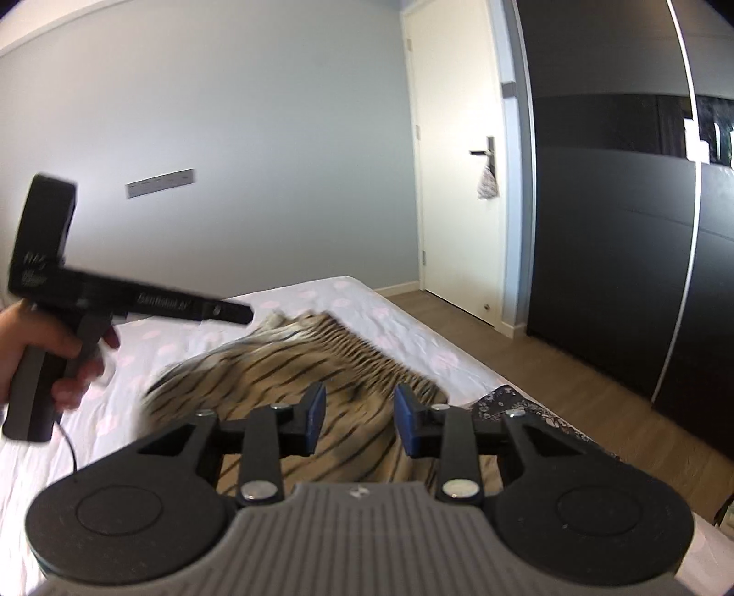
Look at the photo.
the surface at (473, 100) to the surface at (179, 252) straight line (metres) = 1.88
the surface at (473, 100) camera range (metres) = 1.56
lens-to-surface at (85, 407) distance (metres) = 0.68
